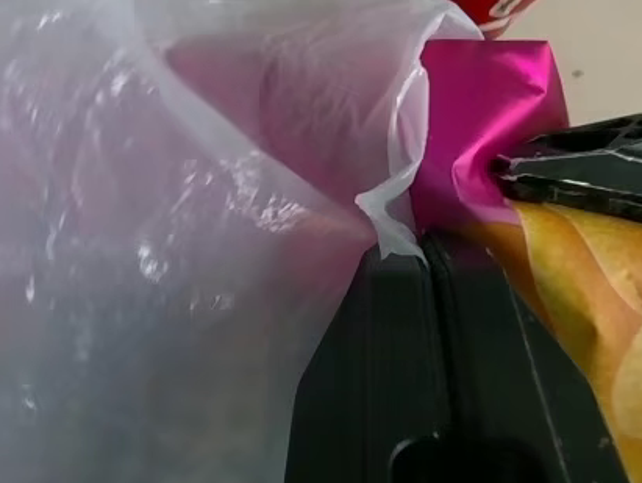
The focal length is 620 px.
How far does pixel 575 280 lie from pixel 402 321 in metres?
0.03

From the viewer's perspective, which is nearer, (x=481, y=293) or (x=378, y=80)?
(x=481, y=293)

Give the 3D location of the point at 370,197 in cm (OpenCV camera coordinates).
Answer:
(0.8, -0.7, 9.3)

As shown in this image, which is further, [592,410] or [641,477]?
[641,477]

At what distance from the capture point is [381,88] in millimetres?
107

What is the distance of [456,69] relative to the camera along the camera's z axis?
0.336 ft

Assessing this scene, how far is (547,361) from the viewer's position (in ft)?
0.21

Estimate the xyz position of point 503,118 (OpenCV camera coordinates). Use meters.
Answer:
(0.030, -0.020, 0.099)

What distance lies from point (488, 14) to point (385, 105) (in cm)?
15.5

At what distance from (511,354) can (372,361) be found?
1.4 centimetres

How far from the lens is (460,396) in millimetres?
62

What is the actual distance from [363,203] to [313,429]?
4.0 cm

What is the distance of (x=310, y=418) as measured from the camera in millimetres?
62

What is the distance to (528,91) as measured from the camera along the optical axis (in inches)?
3.96

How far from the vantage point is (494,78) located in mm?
101

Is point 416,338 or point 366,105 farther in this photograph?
point 366,105

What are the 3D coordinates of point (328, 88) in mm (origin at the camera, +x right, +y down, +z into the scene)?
(2, -28, 110)

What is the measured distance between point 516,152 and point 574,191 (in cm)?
1.1

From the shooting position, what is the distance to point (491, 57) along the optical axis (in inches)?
4.08

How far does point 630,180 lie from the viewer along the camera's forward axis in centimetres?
9.8
